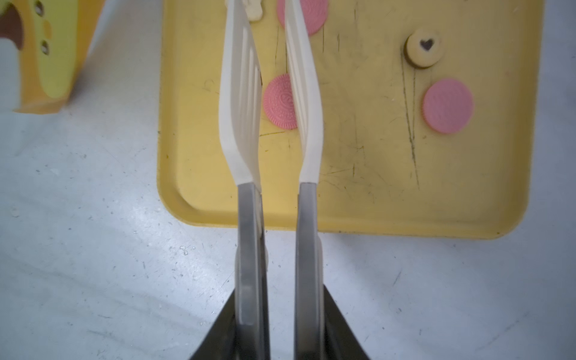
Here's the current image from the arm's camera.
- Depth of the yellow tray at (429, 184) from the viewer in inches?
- Its depth is about 7.0 inches.
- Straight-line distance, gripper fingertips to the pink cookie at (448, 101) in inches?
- My estimate: 7.8 inches.
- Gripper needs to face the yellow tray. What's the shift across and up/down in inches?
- 5.1 inches right and 0.2 inches up to line up with the yellow tray.
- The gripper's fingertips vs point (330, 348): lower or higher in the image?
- The gripper's fingertips are higher in the image.
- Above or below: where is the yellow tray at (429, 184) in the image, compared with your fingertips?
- The yellow tray at (429, 184) appears above the fingertips in the image.
